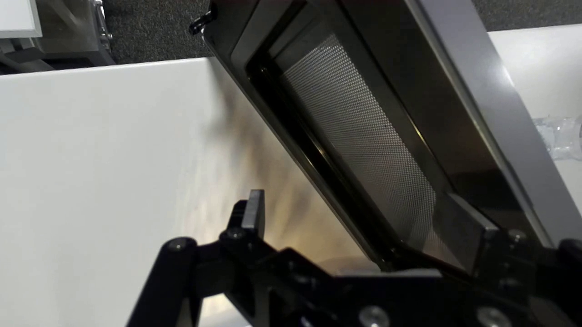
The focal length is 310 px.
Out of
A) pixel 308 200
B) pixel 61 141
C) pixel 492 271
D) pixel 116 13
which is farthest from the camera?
pixel 116 13

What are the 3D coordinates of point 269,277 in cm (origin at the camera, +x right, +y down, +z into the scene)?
(-0.5, 3.3, 8.9)

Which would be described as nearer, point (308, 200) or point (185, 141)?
point (185, 141)

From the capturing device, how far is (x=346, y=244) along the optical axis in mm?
399

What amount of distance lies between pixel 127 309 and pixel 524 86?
2.090ft

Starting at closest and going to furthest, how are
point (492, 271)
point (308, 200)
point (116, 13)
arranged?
1. point (492, 271)
2. point (308, 200)
3. point (116, 13)

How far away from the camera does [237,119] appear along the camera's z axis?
13.74 inches

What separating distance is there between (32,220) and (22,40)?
306 millimetres

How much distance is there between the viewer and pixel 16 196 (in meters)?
0.28

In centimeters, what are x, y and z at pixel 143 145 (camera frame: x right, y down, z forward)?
(-14.6, -1.8, 31.9)

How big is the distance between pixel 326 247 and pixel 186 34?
1090mm

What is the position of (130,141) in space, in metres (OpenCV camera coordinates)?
(-0.157, -0.021, 0.315)

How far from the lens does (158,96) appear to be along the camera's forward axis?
1.057 feet

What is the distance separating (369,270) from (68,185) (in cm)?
35.7

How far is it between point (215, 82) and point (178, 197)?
13.0 centimetres

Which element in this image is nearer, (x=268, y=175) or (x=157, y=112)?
(x=157, y=112)

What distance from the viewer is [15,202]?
0.937 feet

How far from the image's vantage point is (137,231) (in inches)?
12.55

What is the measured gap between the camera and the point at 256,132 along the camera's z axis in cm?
35.6

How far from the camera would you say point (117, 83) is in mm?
310

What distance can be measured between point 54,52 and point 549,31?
1.07 metres

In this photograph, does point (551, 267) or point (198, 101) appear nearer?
point (551, 267)

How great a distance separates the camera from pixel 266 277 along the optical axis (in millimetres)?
90
